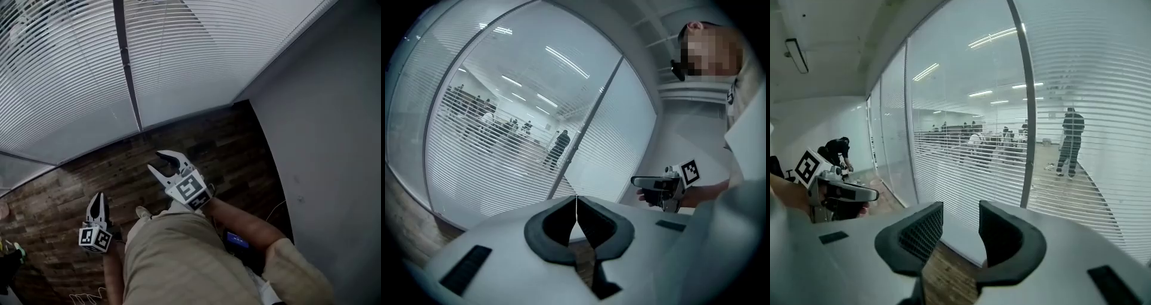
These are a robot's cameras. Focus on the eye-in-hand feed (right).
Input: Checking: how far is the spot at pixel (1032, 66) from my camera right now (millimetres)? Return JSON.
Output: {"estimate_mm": 370}
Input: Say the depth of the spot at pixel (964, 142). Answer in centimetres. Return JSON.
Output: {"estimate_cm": 70.8}
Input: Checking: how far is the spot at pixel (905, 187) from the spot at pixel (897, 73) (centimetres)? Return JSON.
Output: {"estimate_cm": 159.6}
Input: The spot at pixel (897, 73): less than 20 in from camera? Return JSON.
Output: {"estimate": false}
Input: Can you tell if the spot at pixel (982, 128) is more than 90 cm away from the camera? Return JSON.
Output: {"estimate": false}
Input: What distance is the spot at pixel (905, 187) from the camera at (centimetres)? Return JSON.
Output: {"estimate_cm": 157.1}
